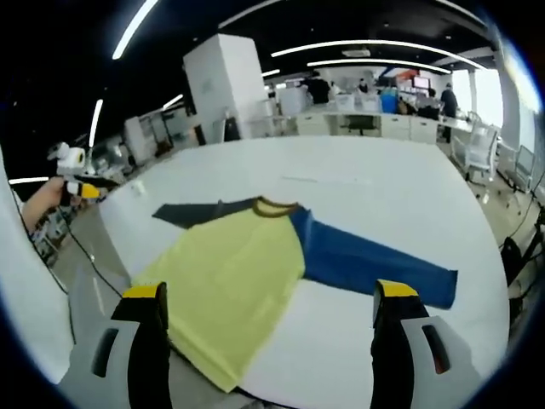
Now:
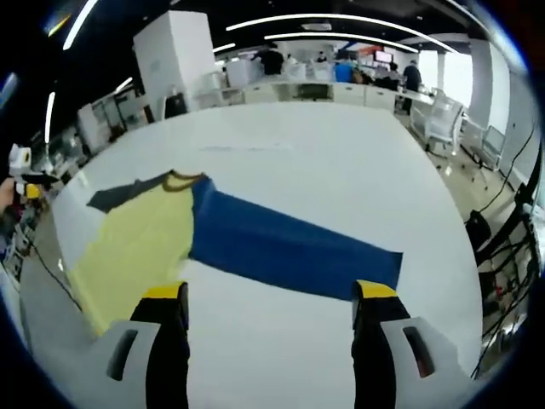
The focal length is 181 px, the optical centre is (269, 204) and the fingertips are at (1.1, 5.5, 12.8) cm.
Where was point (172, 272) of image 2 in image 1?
[288, 289]
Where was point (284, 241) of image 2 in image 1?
[378, 263]
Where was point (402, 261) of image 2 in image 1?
[457, 277]
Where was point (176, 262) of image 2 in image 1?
[293, 281]
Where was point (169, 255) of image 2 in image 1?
[283, 275]
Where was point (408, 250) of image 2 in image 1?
[461, 268]
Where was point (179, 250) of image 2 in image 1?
[293, 271]
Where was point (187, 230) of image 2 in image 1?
[297, 254]
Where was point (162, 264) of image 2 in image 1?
[275, 283]
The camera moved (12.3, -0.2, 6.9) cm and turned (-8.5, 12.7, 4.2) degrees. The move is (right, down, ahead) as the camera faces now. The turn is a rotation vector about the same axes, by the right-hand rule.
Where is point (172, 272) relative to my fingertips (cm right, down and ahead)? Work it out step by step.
Match in image 1: (288, 289)
Lens distortion: too large to triangulate
Depth by eye ≈ 23.1 cm
Right of the camera ≈ -14.5 cm
Down from the camera ≈ 10.2 cm
From the fingertips = (right, down, depth) − fingertips = (-14.5, 10.2, 23.1) − (1.1, 5.5, 12.8) = (-15.6, 4.7, 10.3) cm
Would the fingertips close on that exact spot? no
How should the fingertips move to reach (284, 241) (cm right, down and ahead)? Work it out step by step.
Match in image 1: (378, 263)
Lens distortion: too large to triangulate
Depth by eye ≈ 26.1 cm
Right of the camera ≈ 2.3 cm
Down from the camera ≈ 5.4 cm
From the fingertips = (right, down, depth) − fingertips = (2.3, 5.4, 26.1) − (1.1, 5.5, 12.8) = (1.2, -0.1, 13.3) cm
Would the fingertips close on that exact spot? no
